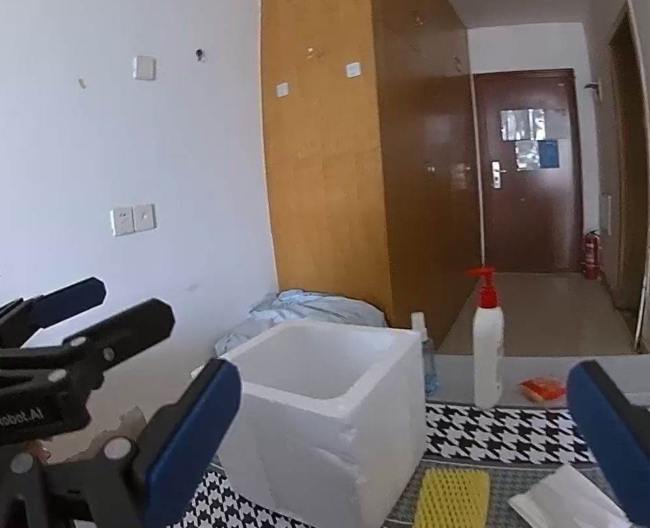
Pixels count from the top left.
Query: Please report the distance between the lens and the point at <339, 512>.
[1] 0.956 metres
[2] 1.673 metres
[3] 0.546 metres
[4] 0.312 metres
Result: [4]
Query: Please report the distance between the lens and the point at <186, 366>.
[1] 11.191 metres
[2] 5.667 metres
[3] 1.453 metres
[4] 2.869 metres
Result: [3]
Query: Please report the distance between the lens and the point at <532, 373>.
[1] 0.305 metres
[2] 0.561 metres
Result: [2]
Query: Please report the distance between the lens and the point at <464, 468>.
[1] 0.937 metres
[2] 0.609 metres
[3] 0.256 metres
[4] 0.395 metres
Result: [4]
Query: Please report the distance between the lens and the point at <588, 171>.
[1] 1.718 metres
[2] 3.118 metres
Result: [2]
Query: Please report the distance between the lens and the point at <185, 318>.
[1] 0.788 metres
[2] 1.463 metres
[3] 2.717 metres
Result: [2]
